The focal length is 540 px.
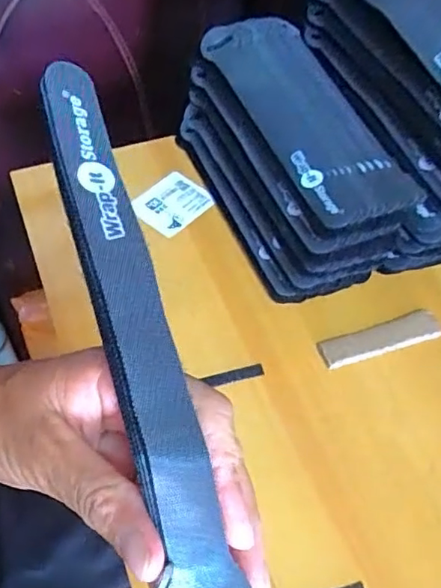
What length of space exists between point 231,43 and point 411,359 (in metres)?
0.271

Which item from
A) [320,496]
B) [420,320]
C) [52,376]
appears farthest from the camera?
[420,320]

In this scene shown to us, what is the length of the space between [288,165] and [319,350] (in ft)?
0.411

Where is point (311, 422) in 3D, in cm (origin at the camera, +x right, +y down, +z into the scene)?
(5.7, 8.7, 35.5)

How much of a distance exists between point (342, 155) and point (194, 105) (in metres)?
0.153

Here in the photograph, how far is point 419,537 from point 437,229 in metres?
0.203

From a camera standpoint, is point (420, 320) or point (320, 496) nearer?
point (320, 496)

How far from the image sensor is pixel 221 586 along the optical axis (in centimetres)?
15.7

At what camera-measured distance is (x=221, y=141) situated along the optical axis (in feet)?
1.464

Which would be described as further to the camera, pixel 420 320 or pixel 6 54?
pixel 6 54

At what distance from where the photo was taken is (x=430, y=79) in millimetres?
382

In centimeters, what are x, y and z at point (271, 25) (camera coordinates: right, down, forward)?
(3.3, -19.9, 45.7)

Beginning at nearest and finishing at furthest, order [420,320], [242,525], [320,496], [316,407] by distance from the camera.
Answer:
[242,525]
[320,496]
[316,407]
[420,320]

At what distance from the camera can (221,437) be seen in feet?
0.564

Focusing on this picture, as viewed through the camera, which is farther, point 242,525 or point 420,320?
point 420,320

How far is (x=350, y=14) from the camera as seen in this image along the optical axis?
1.390ft

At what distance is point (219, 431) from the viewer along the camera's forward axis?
0.173 m

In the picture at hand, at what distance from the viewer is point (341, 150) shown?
0.384 m

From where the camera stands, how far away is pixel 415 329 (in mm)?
405

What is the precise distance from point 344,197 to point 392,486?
0.596 feet

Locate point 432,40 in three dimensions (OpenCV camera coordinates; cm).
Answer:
(12.7, -15.2, 38.5)

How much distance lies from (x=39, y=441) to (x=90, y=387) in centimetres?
2.6

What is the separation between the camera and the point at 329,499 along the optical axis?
1.074ft
